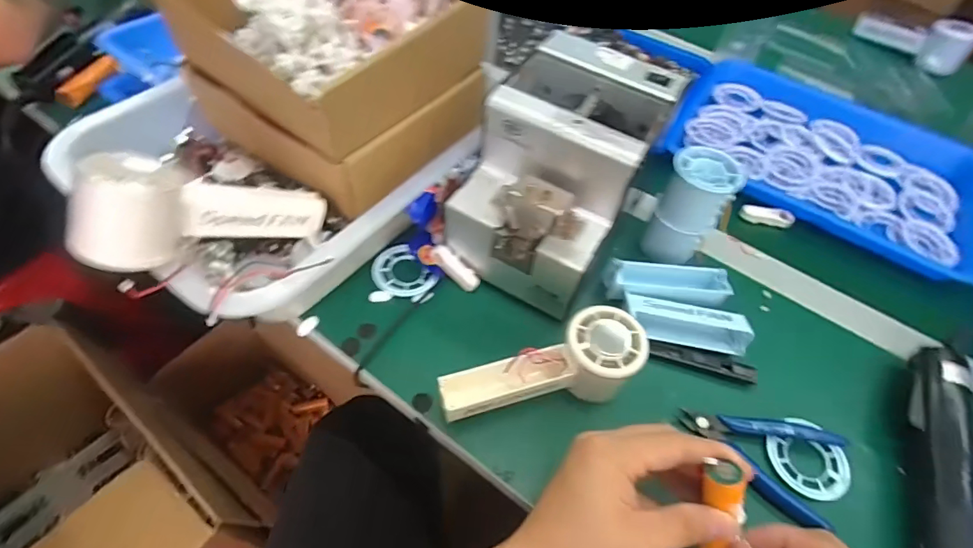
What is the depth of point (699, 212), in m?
0.419
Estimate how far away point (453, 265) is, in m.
0.431
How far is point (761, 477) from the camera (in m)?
0.350
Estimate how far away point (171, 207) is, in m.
0.314
